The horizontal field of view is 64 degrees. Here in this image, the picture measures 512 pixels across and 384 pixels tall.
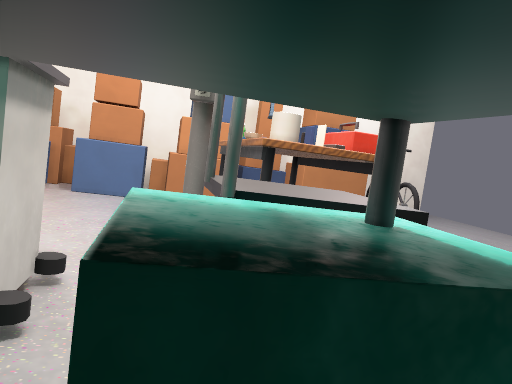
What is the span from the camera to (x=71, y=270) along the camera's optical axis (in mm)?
2072

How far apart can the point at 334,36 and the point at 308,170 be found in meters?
5.187

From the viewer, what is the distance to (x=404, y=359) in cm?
38.3

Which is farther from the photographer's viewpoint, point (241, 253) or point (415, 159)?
point (415, 159)

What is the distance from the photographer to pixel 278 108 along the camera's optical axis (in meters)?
6.516

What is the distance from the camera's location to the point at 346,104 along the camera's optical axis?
0.658m

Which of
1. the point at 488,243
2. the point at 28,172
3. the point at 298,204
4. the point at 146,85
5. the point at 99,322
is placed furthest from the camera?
the point at 146,85

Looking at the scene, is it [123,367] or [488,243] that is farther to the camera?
[488,243]

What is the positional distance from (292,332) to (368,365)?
84 mm

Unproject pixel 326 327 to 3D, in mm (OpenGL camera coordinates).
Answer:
(63, -120, -361)

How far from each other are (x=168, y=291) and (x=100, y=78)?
17.023ft

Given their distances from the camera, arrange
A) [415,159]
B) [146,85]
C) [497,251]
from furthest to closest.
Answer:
[415,159]
[146,85]
[497,251]

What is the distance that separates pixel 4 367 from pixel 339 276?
1.215m

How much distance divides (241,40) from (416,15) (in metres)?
0.165

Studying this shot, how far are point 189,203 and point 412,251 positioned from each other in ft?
1.217

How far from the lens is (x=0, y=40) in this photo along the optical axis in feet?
1.735

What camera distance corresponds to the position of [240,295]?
0.339 m

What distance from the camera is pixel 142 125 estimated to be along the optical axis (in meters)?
5.219

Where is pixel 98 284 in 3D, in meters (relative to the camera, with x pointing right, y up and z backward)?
(-0.121, -0.071, -0.312)

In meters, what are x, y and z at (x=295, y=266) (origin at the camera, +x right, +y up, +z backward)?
(0.037, -0.069, -0.375)

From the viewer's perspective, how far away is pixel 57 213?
3.455 m

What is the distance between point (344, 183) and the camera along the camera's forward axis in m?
5.612

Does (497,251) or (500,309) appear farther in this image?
(497,251)
